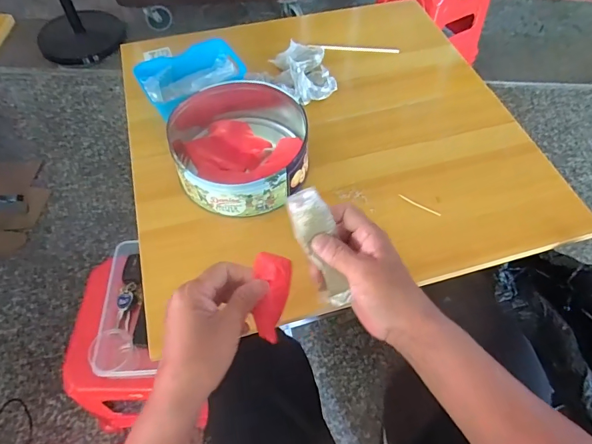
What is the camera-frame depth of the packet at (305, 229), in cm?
36.8
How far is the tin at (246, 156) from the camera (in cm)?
57.2
